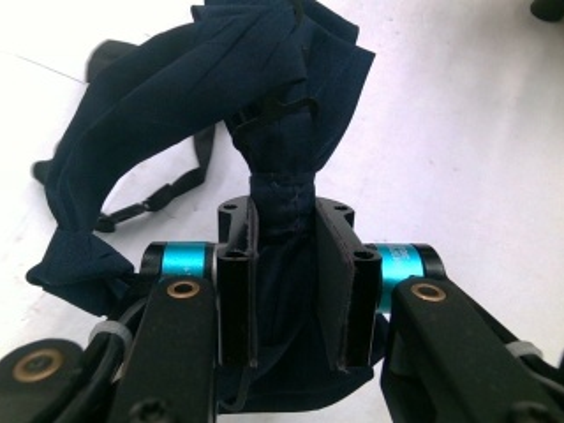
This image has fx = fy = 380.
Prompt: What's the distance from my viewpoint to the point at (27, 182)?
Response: 20.0 cm, roughly.

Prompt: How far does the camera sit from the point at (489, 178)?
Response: 23.5 cm, roughly.

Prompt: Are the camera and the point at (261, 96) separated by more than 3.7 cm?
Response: Yes.

